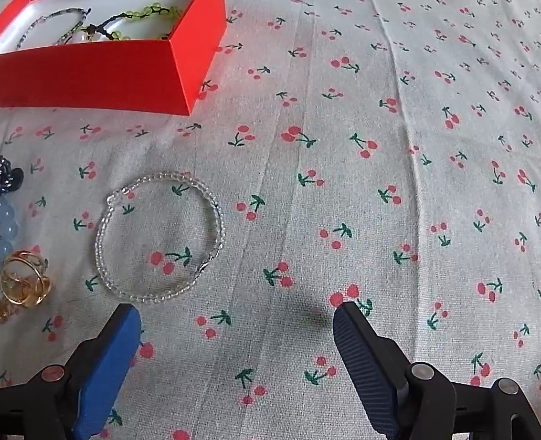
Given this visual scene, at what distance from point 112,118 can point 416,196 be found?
0.176 metres

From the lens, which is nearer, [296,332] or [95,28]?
[296,332]

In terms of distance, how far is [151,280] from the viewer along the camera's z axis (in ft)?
0.428

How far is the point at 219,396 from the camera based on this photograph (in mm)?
111

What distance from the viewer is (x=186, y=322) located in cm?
12.5

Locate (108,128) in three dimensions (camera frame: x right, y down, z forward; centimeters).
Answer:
(-9.3, -5.4, 16.6)

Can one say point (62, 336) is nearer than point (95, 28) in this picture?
Yes

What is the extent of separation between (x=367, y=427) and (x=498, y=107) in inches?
9.05

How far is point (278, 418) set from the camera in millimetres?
108

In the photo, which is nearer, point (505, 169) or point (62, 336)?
point (62, 336)

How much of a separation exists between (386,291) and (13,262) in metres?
0.185

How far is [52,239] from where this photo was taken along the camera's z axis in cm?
13.6

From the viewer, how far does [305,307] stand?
0.129 m

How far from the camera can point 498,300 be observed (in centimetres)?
13.2

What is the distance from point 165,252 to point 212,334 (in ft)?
0.135

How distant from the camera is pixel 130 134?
0.164 metres

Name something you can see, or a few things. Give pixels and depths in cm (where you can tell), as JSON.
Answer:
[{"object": "red box", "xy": [89, 80], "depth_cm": 15.0}, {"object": "clear bead bracelet", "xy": [160, 238]}, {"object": "cherry-print bedspread", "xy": [394, 117], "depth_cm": 17.6}]

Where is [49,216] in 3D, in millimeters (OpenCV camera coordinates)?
(-115, -2, 141)
